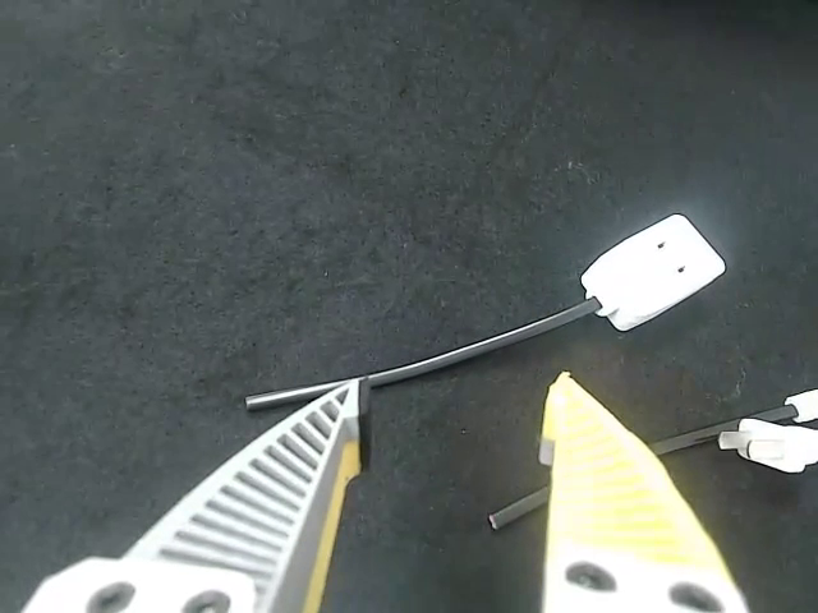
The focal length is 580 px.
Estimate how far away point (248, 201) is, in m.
0.223
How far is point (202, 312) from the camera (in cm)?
20.2
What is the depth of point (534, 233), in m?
0.238
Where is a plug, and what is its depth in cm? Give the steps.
Position in the image: (666, 262)
Endpoints: (630, 238), (671, 305)
Apparent span = sqrt((671 - 630)^2 + (305 - 238)^2) = 79 px
Actual span ≈ 2.9 cm
Distance from the camera = focal length * actual span / apparent span = 580 * 2.9 / 79 = 21.3 cm
